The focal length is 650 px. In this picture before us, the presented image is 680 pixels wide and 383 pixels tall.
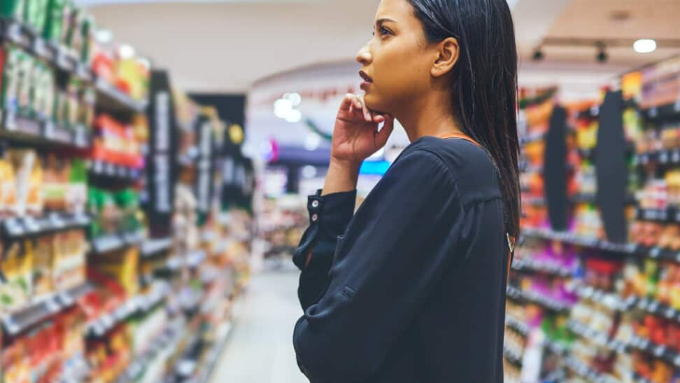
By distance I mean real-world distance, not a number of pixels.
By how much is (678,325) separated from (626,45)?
5.70 meters

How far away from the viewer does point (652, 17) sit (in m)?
7.84

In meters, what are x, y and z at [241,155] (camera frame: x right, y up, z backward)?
(-1.34, 0.49, -8.75)

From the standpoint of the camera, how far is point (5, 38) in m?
2.13

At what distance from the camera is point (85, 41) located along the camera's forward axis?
297 cm

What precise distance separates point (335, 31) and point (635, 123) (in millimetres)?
3270

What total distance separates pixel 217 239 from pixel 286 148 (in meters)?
14.5

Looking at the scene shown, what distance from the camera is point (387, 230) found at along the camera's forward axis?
879 mm

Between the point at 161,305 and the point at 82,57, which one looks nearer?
the point at 82,57

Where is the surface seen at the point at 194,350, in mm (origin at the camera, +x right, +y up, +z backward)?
(-1388, -1507, -6195)

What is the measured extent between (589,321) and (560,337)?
679mm

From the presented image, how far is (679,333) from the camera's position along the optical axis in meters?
4.21

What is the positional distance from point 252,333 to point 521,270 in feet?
9.24

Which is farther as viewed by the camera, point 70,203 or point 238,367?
point 238,367

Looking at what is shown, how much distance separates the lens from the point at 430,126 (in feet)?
3.40

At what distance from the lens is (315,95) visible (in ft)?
28.3

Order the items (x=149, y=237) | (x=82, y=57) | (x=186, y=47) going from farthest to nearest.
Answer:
(x=186, y=47)
(x=149, y=237)
(x=82, y=57)

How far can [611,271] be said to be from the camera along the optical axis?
5088mm

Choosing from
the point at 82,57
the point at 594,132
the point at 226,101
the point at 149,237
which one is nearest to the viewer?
the point at 82,57

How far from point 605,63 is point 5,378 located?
33.3ft

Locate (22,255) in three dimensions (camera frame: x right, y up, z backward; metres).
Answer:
(-1.24, -0.25, -2.50)

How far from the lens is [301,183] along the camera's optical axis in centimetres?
2275

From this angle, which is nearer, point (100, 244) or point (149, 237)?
point (100, 244)
